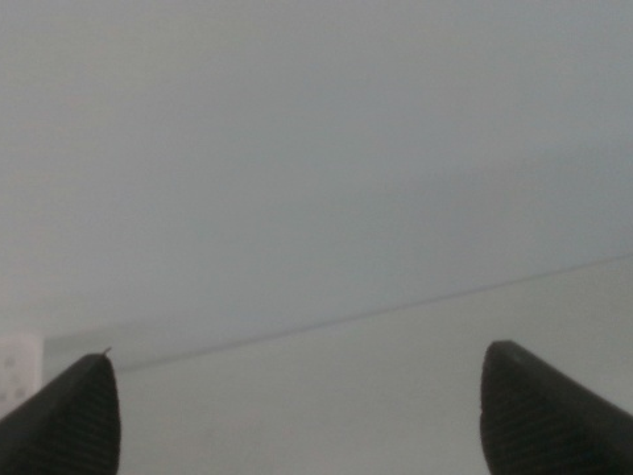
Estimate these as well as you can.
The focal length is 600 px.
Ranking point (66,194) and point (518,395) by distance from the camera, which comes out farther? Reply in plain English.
Depth comparison of point (66,194) and point (518,395): the farther is point (66,194).
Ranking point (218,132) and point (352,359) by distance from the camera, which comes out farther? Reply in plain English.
Depth comparison of point (218,132) and point (352,359): the farther is point (352,359).
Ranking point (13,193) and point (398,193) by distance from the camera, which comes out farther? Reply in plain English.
Depth comparison of point (13,193) and point (398,193): the farther is point (398,193).
